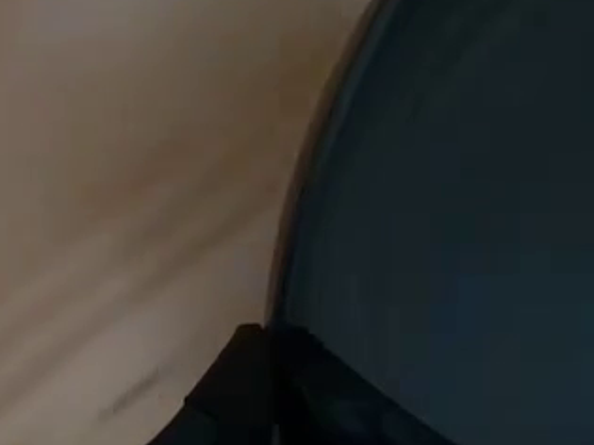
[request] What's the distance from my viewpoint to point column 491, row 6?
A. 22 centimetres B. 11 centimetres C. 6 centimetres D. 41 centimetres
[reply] B. 11 centimetres
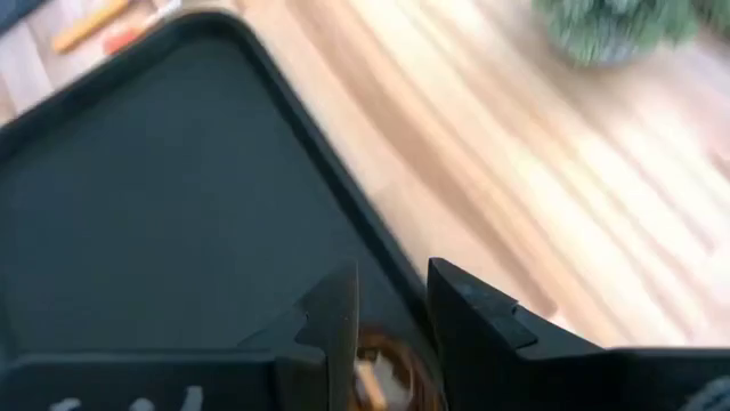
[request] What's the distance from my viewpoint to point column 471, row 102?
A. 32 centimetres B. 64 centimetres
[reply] A. 32 centimetres
